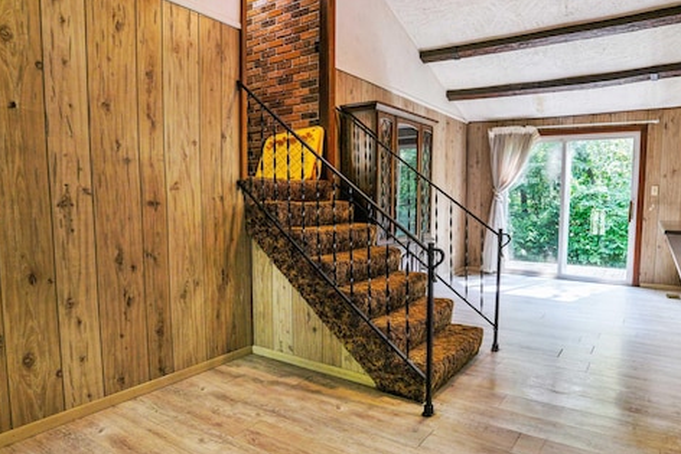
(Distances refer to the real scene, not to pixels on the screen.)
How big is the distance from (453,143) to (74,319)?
17.9 ft

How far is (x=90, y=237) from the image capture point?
8.14 ft

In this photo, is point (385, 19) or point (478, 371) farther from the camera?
point (385, 19)

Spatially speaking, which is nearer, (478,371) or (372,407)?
(372,407)

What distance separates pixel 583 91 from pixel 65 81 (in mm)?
5613

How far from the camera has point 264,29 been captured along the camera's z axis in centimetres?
447

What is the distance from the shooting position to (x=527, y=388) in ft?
8.38

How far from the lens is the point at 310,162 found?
3866mm

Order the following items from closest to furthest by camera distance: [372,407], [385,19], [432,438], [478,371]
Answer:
1. [432,438]
2. [372,407]
3. [478,371]
4. [385,19]

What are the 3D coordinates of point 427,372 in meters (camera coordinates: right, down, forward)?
(0.49, 0.81, 2.33)

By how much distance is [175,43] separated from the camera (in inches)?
110

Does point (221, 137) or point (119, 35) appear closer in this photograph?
point (119, 35)

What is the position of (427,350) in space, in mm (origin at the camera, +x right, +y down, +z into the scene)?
(486, 683, 2302)

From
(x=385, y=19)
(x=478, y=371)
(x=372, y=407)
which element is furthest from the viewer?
(x=385, y=19)

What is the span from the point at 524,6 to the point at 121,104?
388 centimetres

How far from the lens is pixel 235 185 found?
3.21 m

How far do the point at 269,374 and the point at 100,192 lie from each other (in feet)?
4.99

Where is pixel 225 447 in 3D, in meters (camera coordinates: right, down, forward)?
(-0.54, 1.05, 2.08)

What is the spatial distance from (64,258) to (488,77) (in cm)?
515

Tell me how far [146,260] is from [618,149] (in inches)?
238

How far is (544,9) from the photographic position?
4.25 m

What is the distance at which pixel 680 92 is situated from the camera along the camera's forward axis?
4.99m

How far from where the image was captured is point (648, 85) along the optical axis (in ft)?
16.4
